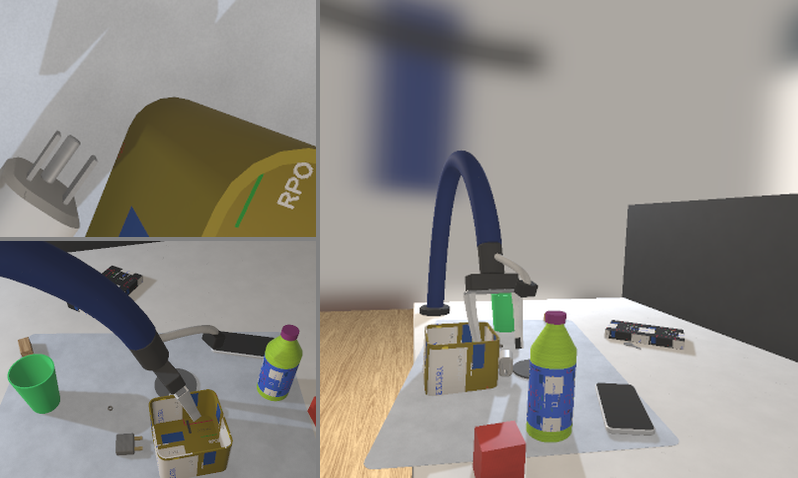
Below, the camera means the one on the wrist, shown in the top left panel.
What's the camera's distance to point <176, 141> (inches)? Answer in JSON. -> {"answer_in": 4.7}
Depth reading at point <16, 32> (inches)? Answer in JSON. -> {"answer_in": 6.1}
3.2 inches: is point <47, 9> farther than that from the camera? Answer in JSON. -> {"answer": true}
